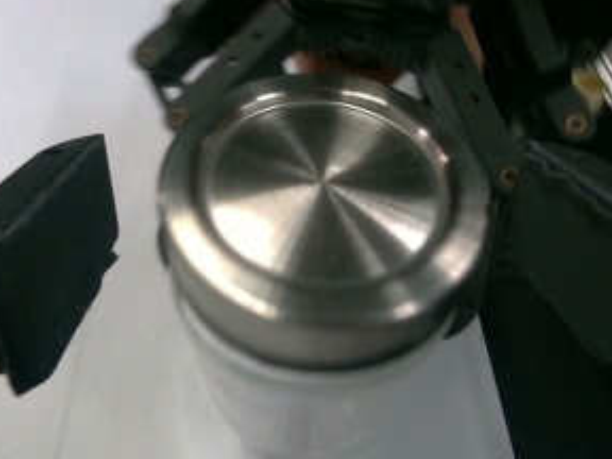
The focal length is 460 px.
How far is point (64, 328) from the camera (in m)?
0.080
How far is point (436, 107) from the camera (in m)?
0.131
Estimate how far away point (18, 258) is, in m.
0.067
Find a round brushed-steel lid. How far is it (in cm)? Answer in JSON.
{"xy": [324, 192], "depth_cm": 9.8}
